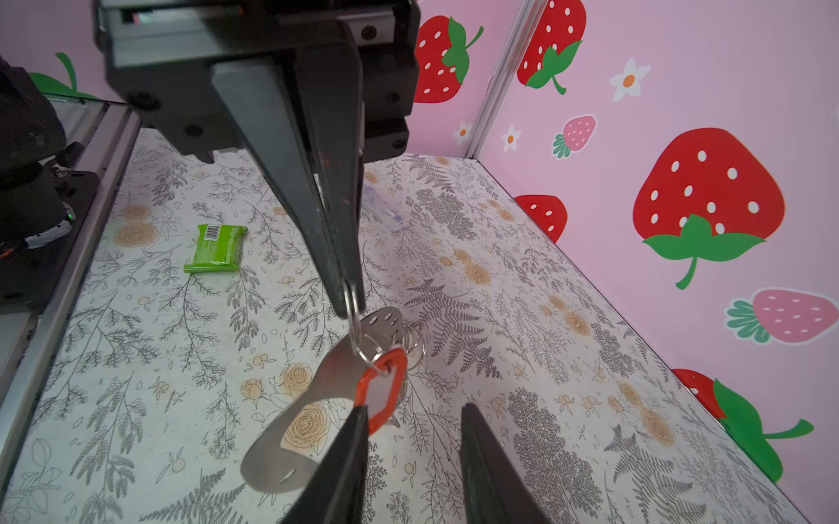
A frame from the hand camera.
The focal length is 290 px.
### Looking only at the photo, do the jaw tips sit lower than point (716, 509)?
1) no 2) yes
1

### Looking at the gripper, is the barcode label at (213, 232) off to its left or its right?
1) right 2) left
2

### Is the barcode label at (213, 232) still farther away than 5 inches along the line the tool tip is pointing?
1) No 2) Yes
2

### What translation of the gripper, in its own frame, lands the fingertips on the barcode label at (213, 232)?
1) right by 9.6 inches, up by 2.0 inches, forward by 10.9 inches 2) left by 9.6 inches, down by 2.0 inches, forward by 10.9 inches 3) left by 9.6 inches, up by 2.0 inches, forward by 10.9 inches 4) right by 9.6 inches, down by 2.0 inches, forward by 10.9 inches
2

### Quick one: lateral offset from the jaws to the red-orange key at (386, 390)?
left by 0.4 inches

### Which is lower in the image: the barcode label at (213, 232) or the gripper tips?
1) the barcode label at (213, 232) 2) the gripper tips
2

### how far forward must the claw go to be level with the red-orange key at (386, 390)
0.8 inches

